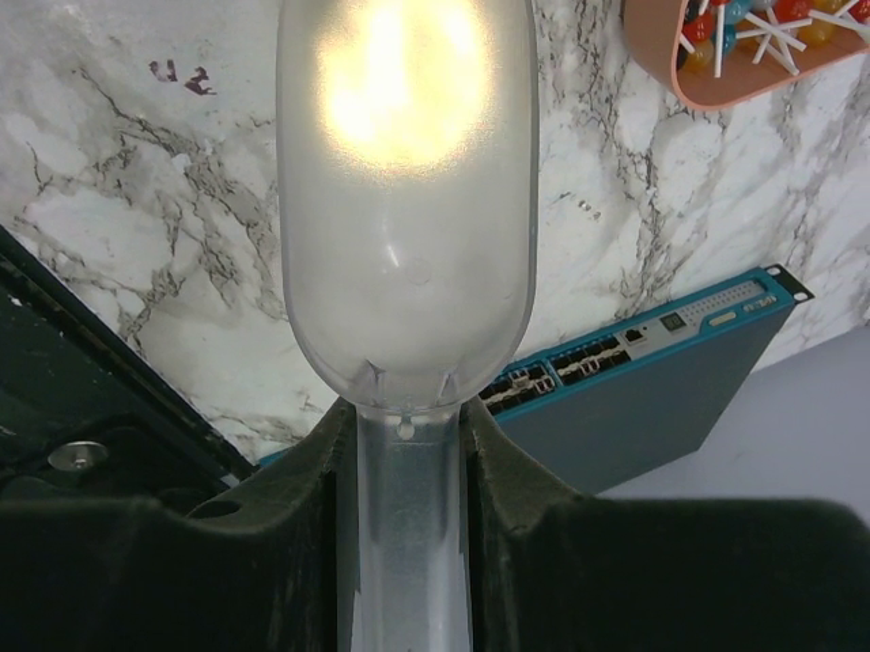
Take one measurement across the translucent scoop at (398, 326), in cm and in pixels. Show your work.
Real span ≈ 5.6 cm
Endpoints: (292, 326), (525, 326)
Span in the image = 525 - 292 = 233 px
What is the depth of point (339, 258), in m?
0.12
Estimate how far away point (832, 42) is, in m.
0.24
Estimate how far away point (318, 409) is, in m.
0.12
